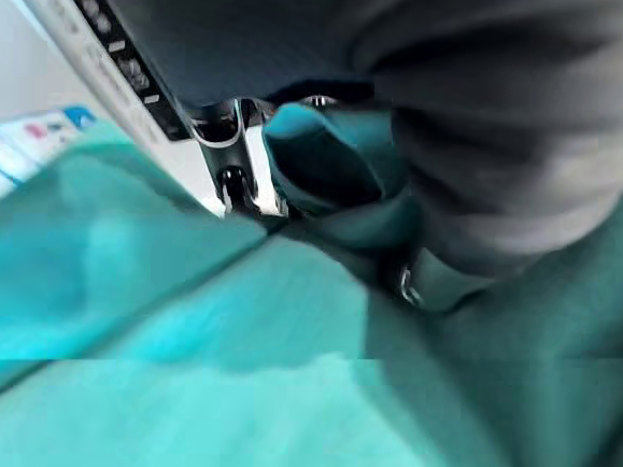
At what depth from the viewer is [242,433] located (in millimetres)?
82

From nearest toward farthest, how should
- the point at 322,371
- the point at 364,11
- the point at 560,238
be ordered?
the point at 364,11 → the point at 560,238 → the point at 322,371

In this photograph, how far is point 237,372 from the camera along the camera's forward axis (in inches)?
3.63

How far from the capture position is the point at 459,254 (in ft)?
0.276

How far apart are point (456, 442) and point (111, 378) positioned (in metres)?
0.090

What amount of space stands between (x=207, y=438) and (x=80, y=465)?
0.089 feet

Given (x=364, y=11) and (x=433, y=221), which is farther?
(x=433, y=221)

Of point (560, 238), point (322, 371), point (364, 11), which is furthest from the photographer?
point (322, 371)

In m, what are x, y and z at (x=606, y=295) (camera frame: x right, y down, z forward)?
(0.071, 0.015, 0.077)

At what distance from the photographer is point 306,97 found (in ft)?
0.261

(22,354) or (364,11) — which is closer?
(364,11)

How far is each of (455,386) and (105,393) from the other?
92mm

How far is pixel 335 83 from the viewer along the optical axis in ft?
0.224

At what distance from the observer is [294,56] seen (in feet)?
0.218

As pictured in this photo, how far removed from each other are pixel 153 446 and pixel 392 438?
0.057 meters

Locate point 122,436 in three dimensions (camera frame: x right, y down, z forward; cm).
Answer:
(-4.5, 4.8, 8.1)

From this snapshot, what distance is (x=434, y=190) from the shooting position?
0.068 meters

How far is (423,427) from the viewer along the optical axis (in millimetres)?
81

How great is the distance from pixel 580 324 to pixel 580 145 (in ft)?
0.152

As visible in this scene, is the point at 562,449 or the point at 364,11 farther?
the point at 562,449

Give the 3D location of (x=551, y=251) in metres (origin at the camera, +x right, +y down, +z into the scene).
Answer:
(0.062, 0.005, 0.083)

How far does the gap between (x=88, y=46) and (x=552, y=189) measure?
0.286 metres

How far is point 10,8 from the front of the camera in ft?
0.703
